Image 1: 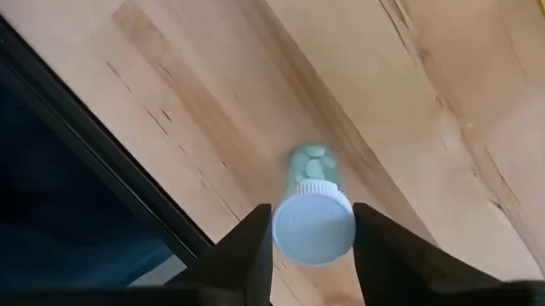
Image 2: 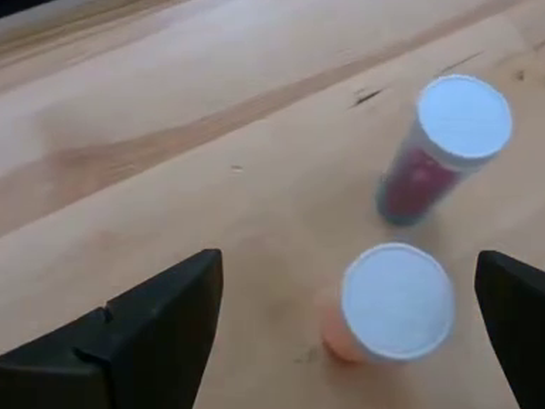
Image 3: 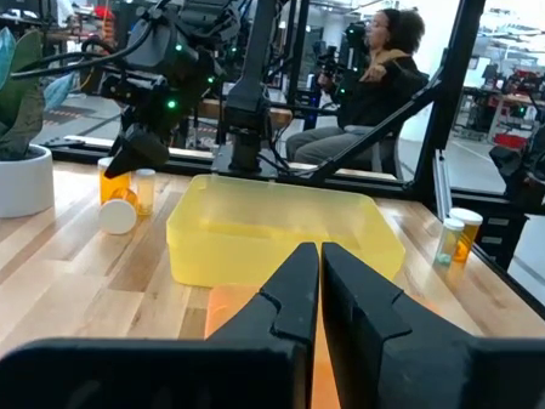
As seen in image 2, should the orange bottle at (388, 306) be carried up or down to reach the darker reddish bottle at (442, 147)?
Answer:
up
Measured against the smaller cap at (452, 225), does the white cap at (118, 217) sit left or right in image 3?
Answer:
left
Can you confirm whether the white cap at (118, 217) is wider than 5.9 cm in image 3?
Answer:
No.
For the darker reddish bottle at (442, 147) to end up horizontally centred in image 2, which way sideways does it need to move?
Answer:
left
